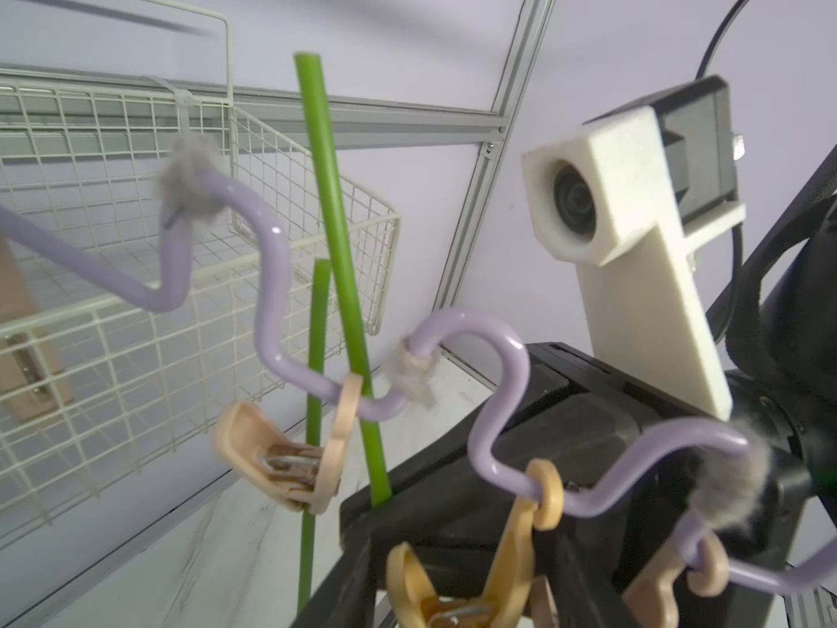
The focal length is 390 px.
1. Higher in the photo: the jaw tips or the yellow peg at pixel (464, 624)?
the jaw tips
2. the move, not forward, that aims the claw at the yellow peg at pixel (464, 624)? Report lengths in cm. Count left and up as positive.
[+0.1, -1.0]
